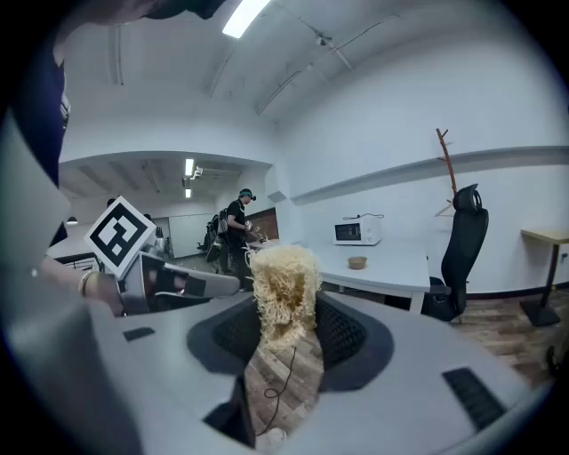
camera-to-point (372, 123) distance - 1.11 metres
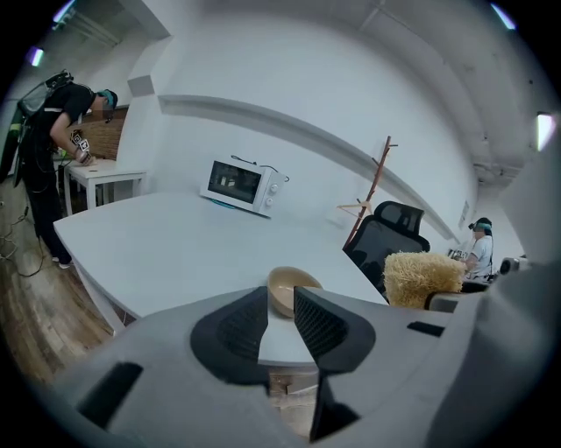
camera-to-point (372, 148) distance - 0.91 metres
